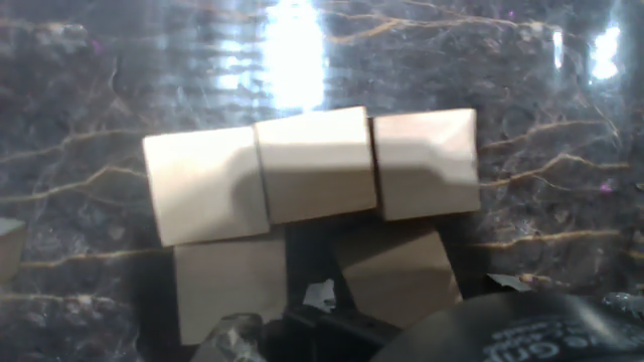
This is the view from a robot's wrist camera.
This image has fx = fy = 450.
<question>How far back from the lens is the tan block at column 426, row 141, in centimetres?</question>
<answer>21.1 centimetres.</answer>
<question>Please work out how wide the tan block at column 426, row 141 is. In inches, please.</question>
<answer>1.8 inches.</answer>
